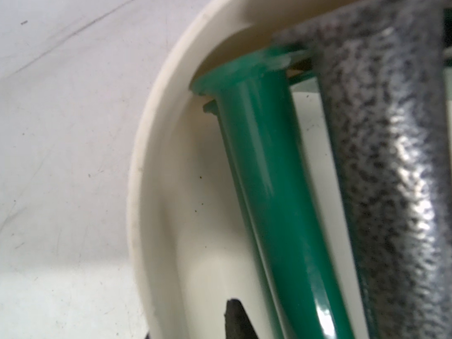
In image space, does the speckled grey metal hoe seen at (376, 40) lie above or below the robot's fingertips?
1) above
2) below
1
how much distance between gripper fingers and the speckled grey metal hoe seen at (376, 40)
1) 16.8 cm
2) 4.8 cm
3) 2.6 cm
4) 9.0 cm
4
